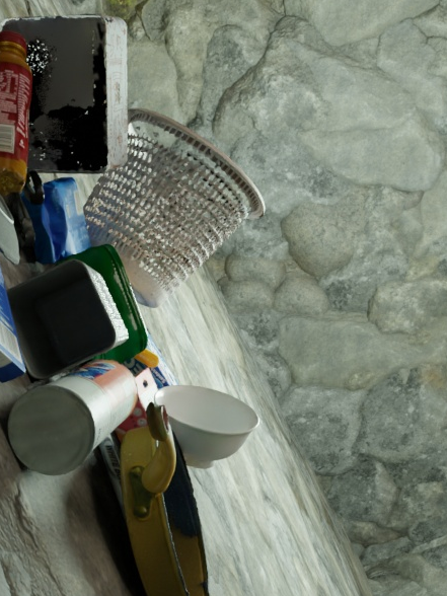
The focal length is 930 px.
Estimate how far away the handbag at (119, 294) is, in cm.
101.8
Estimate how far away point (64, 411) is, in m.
0.789
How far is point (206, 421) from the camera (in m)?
1.000
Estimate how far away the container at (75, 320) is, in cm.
89.6
